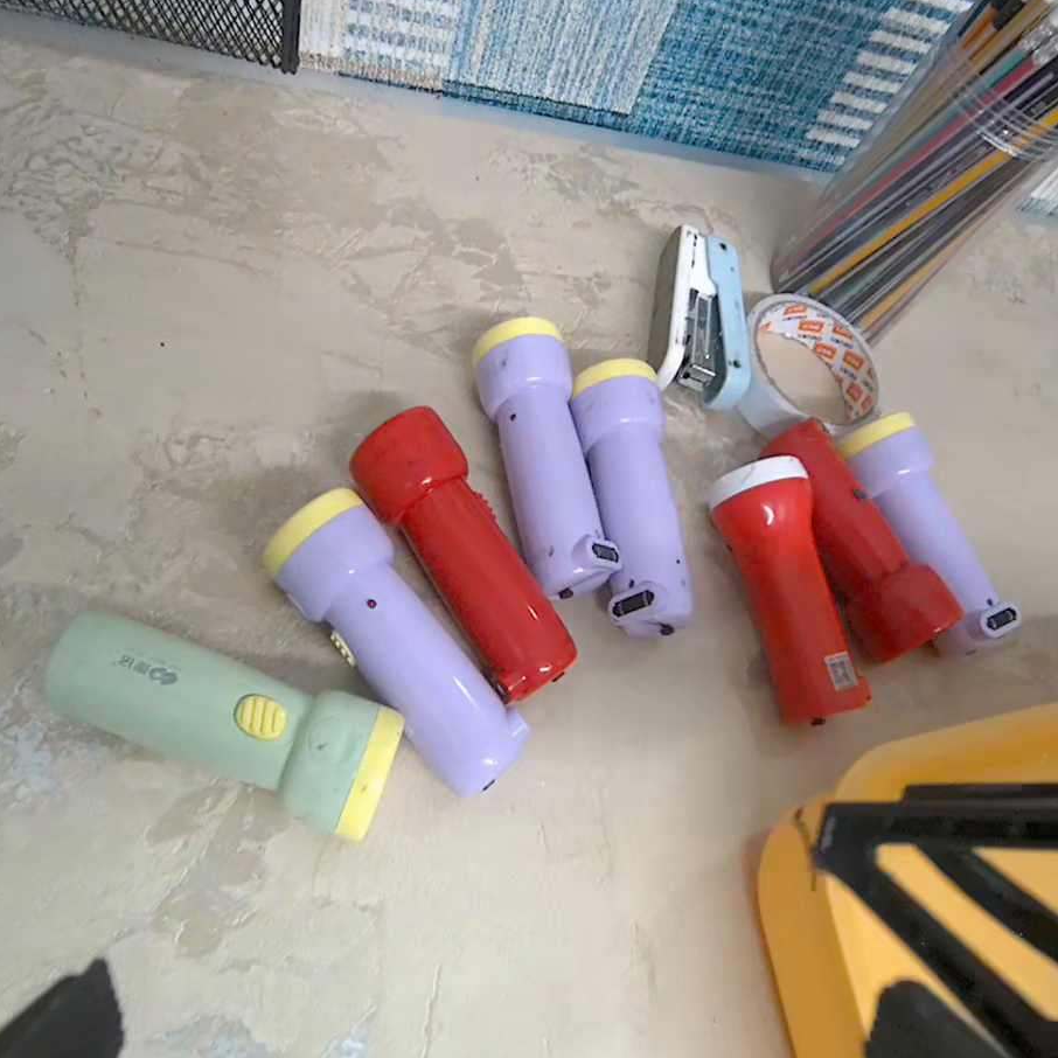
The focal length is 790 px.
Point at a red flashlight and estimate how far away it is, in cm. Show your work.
Position in the image: (408, 467)
Endpoints: (381, 425), (544, 683)
Size in the image = sqrt((544 - 381)**2 + (683 - 425)**2) = 305 px
Physical size ~ 11.9 cm
Distance = focal length * physical size / size in the image = 790 * 11.9 / 305 = 30.8 cm
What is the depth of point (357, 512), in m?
0.304
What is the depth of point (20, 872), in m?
0.264
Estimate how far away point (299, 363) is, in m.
0.371
